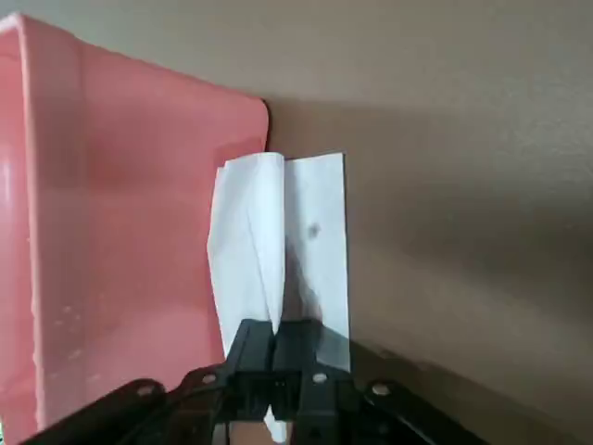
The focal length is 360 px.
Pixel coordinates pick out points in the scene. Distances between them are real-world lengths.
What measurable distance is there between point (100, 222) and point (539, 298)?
0.492ft

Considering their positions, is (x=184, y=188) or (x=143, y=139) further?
(x=184, y=188)

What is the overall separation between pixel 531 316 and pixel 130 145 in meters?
0.15

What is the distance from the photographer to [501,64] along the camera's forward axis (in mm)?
108

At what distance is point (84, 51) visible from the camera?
11.5cm

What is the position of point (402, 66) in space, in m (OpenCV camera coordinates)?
(0.038, -0.059, 0.131)

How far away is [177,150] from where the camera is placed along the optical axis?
0.488 feet

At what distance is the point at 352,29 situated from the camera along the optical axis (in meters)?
0.14

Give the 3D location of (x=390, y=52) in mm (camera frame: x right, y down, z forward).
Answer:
(34, -65, 134)

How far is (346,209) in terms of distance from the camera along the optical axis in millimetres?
154

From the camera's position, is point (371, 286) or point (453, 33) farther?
point (371, 286)

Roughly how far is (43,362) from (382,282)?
132 millimetres

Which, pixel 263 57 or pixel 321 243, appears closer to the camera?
pixel 321 243

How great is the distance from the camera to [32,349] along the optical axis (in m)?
0.35

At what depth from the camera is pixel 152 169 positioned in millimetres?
143

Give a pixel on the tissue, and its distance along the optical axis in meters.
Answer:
[283, 245], 0.159 meters

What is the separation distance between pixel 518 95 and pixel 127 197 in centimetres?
13.9

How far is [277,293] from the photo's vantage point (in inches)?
6.08
